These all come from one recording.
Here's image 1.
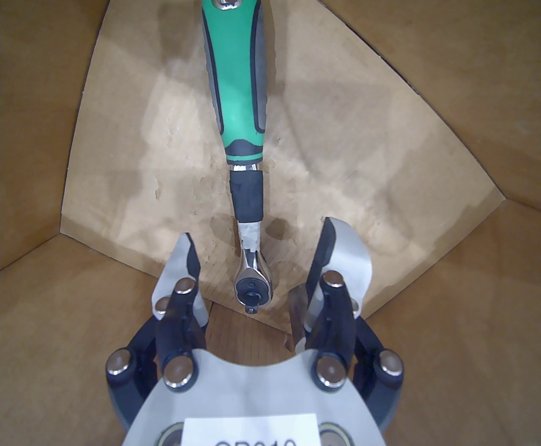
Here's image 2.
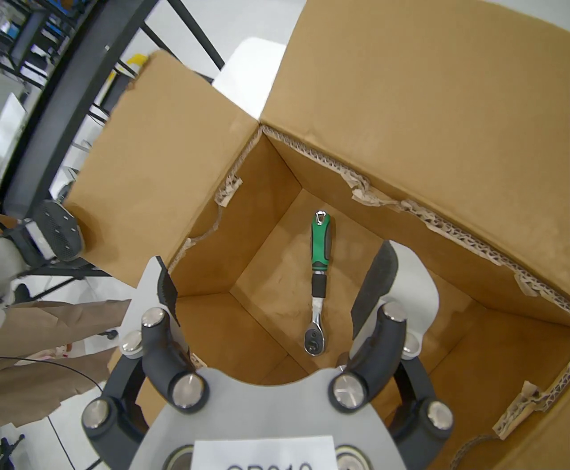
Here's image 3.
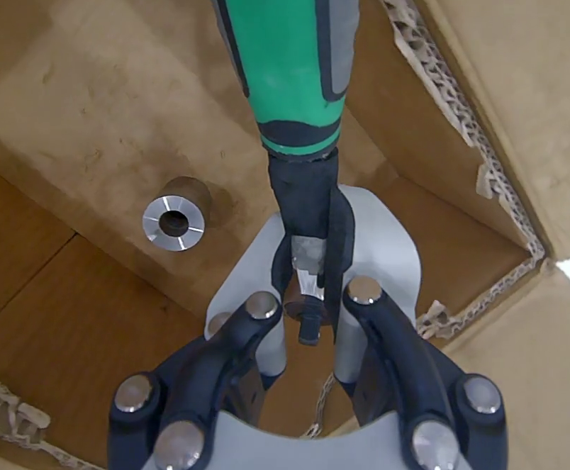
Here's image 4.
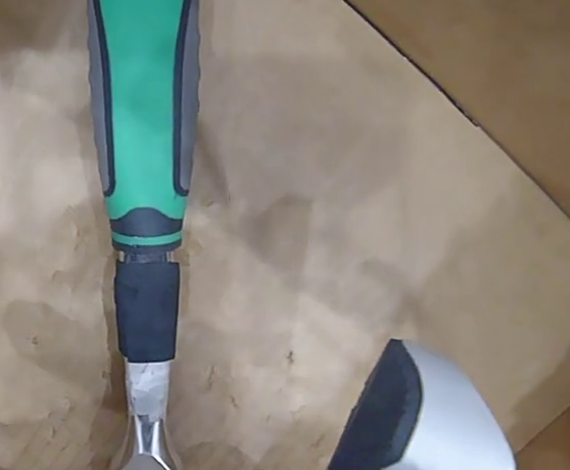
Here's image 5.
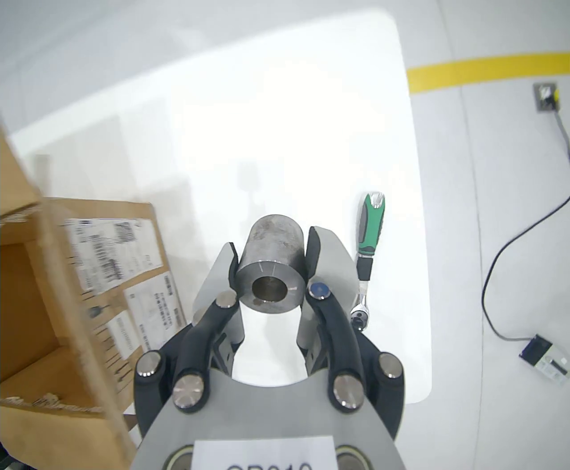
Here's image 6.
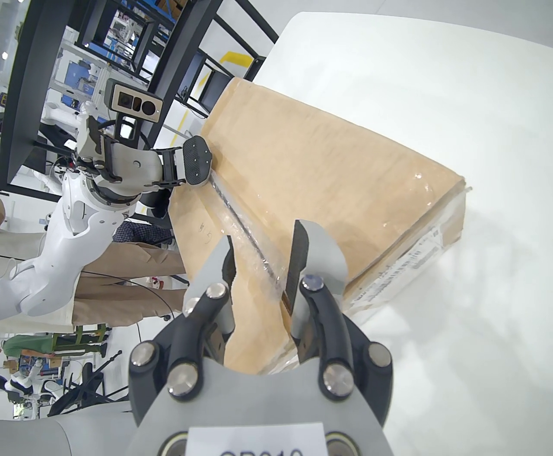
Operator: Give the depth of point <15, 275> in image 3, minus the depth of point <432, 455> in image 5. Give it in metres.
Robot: -0.722 m
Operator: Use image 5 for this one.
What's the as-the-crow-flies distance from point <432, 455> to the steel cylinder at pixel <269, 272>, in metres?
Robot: 1.546 m
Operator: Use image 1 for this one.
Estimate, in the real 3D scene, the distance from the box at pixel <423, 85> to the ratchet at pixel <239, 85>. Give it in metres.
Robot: 0.114 m
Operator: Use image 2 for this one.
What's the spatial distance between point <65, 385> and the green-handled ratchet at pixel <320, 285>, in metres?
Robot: 0.860 m
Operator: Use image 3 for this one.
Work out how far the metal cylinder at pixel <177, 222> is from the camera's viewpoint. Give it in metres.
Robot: 0.256 m
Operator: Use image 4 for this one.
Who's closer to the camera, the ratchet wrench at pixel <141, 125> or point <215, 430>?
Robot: The ratchet wrench at pixel <141, 125>
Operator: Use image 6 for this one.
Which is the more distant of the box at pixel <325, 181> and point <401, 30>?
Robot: Point <401, 30>
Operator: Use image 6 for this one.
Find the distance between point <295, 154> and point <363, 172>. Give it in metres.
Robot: 0.067 m
